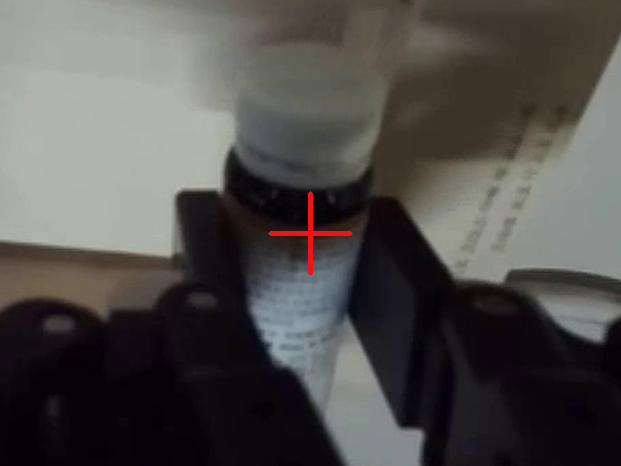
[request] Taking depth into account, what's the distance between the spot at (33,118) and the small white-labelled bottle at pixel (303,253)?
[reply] about 6.9 centimetres
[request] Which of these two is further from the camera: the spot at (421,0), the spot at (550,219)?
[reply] the spot at (550,219)
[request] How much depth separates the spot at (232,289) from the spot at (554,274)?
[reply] about 11.8 centimetres
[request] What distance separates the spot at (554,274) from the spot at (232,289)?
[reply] about 13.5 centimetres
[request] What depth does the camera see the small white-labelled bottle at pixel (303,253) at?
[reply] about 15.9 centimetres
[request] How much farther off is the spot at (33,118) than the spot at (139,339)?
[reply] about 6.6 centimetres
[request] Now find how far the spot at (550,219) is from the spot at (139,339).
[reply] about 13.7 centimetres
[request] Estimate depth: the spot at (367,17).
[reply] about 17.7 centimetres
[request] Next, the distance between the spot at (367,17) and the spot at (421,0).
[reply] about 1.9 centimetres
